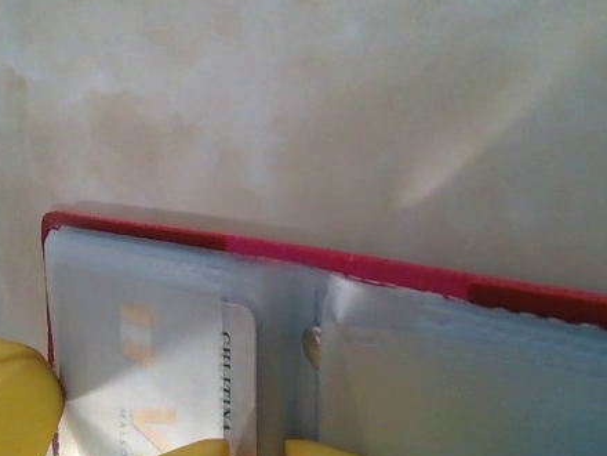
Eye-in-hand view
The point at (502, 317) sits 69 mm from the camera.
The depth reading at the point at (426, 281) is 75 mm.
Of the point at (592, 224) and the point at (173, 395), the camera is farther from the point at (173, 395).
